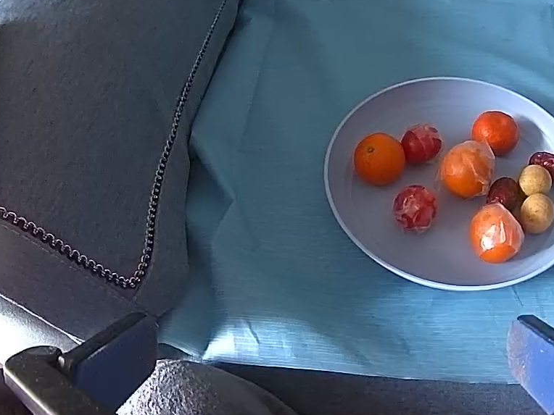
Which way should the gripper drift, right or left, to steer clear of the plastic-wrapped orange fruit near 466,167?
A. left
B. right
A
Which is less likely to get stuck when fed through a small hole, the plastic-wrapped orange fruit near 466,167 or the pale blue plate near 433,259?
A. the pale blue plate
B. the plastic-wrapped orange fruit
B
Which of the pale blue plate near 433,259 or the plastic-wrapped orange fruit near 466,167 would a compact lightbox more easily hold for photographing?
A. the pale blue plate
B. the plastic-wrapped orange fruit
B
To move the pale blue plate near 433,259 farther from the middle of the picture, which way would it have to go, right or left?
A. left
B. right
B
